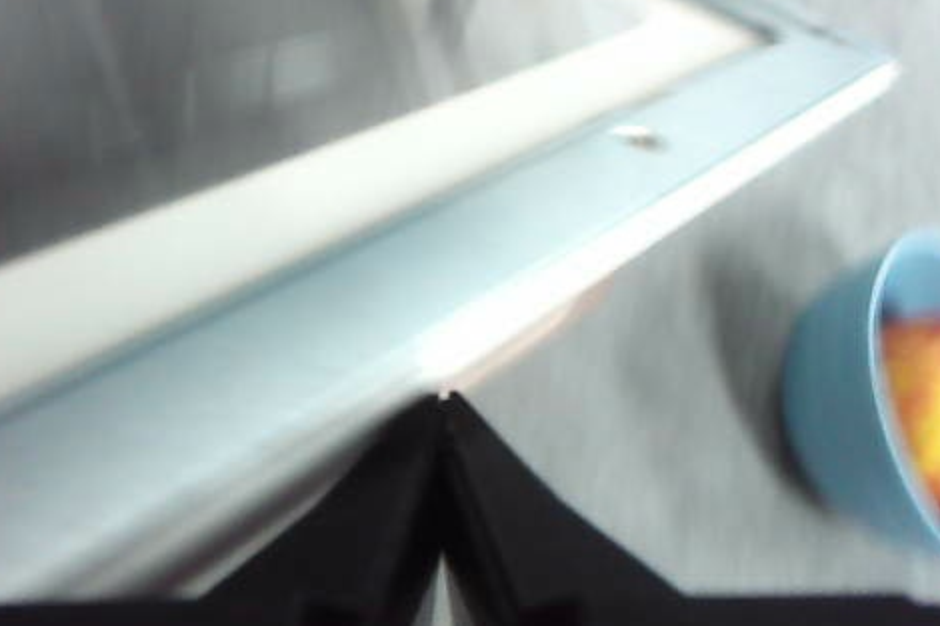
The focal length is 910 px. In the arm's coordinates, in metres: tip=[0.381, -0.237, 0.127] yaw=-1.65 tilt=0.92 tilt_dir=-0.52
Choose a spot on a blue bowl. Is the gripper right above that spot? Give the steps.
Blue bowl: pixel (837, 407)
Where the gripper would land: (189, 557)
Offset right in the image ≈ 0.208 m
Offset up in the image ≈ 0.057 m
Image right, in the arm's axes = (cos(yaw), sin(yaw)) = (cos(-1.65), sin(-1.65)) = (-0.079, -0.997)
Image up, in the arm's axes = (-sin(yaw), cos(yaw)) = (0.997, -0.079)
Move = offset right × image right + offset up × image up = 0.208 × (-0.079, -0.997) + 0.057 × (0.997, -0.079) = (0.040, -0.212) m
Goal = tip + move = (0.381, -0.237) + (0.040, -0.212) = (0.421, -0.449) m
Length of the move = √(0.040² + (-0.212)²) = 0.216 m
Lined up (within 0.02 m)? 0.216 ≥ 0.02, so no
